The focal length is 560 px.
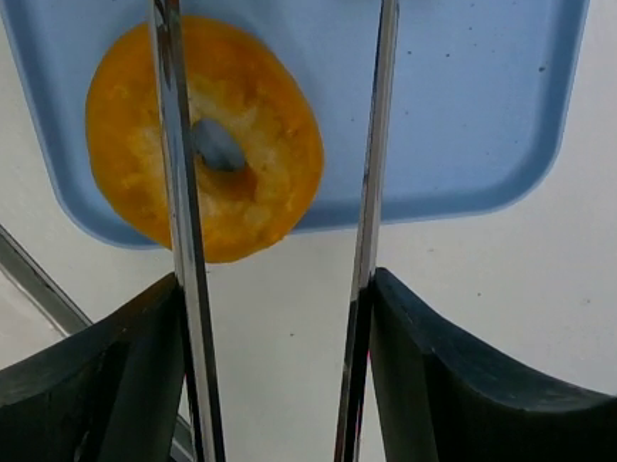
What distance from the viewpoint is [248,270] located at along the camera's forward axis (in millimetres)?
279

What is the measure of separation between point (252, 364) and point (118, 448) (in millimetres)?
237

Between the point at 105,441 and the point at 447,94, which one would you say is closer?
the point at 105,441

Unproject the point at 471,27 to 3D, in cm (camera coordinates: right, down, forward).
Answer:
(6.6, -8.2, 22.4)

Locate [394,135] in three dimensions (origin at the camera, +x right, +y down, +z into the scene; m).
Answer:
(0.038, -0.042, 0.246)

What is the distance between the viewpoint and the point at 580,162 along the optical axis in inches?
10.63

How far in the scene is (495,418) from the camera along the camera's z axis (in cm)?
4.3

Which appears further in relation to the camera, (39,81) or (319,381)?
(319,381)

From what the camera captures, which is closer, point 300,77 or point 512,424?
point 512,424

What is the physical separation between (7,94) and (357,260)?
16.9 cm

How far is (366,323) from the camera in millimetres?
140

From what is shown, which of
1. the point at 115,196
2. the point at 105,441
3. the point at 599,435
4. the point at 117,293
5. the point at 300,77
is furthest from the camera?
the point at 117,293

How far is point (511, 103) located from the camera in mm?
245

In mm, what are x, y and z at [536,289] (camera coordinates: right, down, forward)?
(126, 32, 313)

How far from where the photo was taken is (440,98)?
239 millimetres

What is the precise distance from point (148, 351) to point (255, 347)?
213mm

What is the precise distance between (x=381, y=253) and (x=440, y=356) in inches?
7.83

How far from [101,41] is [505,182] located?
0.187m

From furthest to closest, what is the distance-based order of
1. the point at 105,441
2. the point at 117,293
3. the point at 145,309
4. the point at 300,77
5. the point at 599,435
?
1. the point at 117,293
2. the point at 300,77
3. the point at 145,309
4. the point at 105,441
5. the point at 599,435

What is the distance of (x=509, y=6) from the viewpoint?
22.1 cm

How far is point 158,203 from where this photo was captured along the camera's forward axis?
0.204 meters

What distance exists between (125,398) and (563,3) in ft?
0.731

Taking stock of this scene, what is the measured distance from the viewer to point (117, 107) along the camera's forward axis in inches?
7.32
